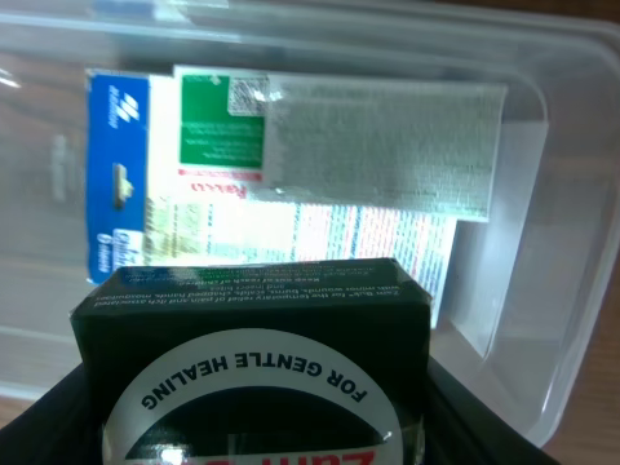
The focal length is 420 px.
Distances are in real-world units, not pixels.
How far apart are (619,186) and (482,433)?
20.9cm

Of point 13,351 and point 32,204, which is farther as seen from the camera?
point 13,351

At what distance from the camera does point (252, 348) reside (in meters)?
0.071

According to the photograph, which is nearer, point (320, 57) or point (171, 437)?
point (171, 437)

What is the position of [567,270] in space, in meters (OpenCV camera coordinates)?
(0.134, 0.020, 0.232)

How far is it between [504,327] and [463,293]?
3.1 centimetres

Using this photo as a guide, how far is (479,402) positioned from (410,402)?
0.012m

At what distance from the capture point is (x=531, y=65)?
0.680ft

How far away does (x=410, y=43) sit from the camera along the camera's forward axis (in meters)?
0.203

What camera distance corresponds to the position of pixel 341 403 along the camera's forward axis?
0.074 metres

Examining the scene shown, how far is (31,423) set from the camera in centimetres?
5.8

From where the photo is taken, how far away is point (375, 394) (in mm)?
75

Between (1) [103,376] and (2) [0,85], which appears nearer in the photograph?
(1) [103,376]

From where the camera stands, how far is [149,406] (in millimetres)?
71

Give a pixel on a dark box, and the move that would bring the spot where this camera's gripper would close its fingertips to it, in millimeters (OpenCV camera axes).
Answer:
[249,355], offset (0, -13, -23)

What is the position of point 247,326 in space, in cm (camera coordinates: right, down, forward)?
(-1.1, 1.6, 7.1)

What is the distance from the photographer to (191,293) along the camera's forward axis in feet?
0.247

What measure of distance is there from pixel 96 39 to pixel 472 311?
9.54 inches
